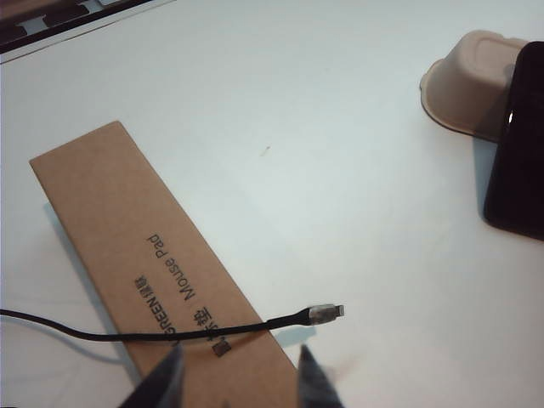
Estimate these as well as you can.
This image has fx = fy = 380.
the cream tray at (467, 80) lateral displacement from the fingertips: right: 18.1 cm
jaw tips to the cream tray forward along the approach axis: 30.9 cm
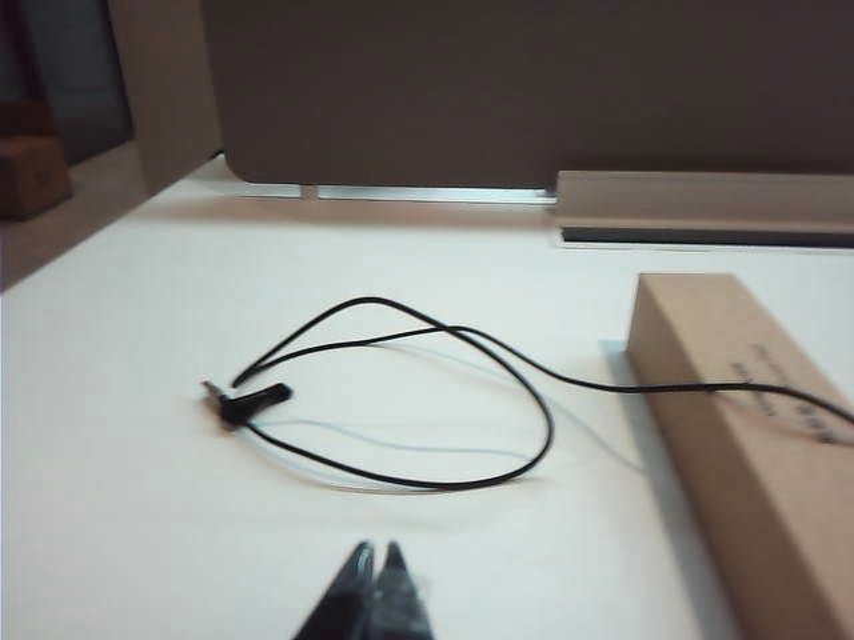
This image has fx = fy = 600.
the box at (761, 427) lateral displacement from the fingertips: right: 15.5 cm
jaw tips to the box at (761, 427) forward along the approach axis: 15.6 cm
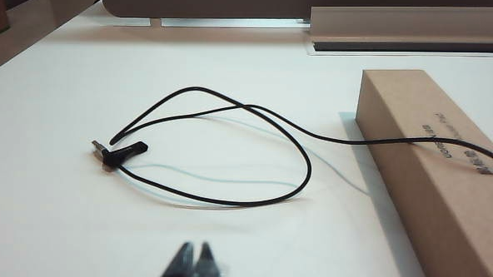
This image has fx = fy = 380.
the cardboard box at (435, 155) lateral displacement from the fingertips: right: 15.8 cm
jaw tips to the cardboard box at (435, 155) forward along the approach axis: 16.7 cm
